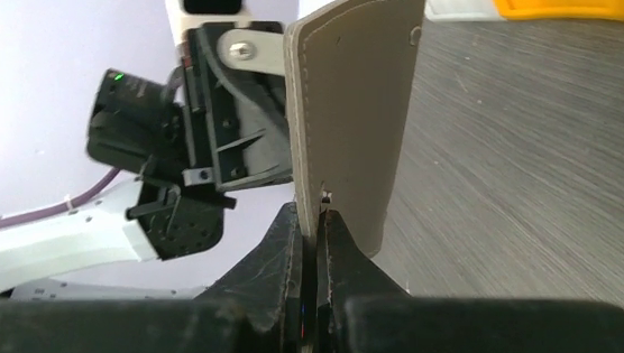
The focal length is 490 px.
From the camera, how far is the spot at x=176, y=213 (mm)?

387 mm

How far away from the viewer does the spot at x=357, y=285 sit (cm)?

8.5 cm

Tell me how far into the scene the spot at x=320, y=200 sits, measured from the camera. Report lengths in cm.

12.8 cm

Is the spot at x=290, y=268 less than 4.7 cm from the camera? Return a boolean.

false

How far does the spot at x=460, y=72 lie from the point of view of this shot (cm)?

45.3 cm

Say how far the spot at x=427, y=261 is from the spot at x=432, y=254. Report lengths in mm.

9 mm

